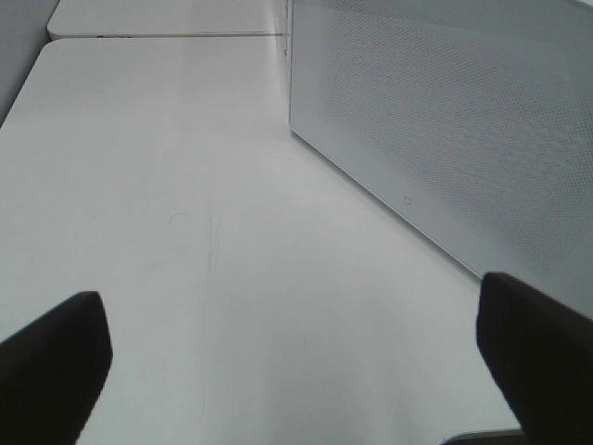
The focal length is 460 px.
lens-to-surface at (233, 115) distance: 566 mm
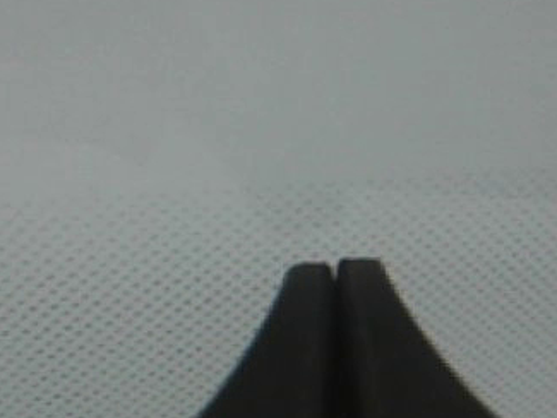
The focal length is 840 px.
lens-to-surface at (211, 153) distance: 125 mm
